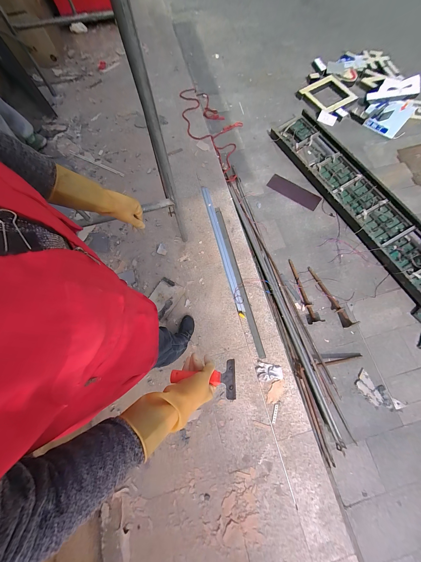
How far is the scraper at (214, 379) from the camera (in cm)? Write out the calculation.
Endpoints: (170, 382), (235, 379)
Real size ~ 15.3 cm
Size in the image = sqrt((235 - 170)**2 + (382 - 379)**2) = 65 px
Focal length ~ 190 px
Distance = focal length * real size / size in the image = 190 * 15.3 / 65 = 44.7 cm
